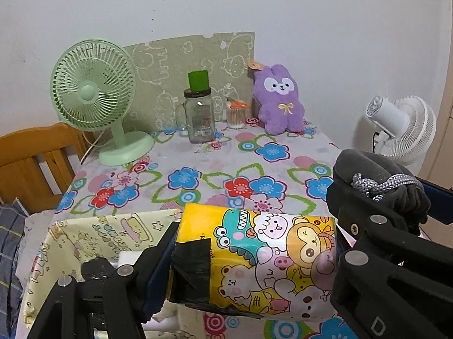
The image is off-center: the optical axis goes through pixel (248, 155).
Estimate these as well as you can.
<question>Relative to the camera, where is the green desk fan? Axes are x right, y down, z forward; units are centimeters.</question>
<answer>(-32.6, -17.9, 35.7)</answer>
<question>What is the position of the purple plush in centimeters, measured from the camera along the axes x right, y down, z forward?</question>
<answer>(8.2, -14.9, 61.1)</answer>
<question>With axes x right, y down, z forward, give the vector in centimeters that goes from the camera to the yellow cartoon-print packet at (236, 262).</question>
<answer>(-0.7, 4.1, 9.1)</answer>
